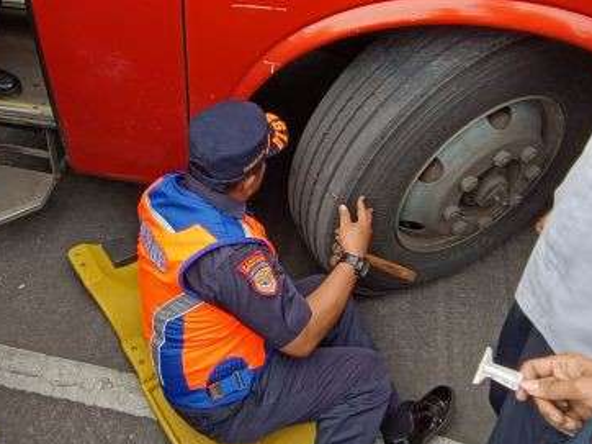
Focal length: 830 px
Range to the black cap @ (233, 141) (feet)? No need to be exact.

about 6 feet

